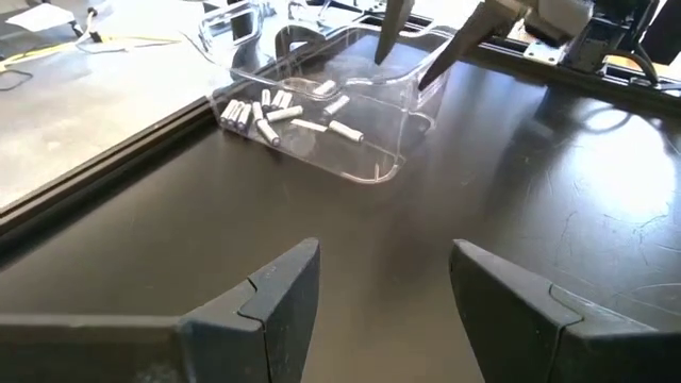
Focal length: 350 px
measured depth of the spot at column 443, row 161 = 38 cm
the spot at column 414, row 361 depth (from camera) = 23 cm
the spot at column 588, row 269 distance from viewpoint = 29 cm
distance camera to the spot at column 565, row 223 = 32 cm
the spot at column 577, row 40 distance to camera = 51 cm
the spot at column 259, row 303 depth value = 6 cm
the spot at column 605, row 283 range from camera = 28 cm
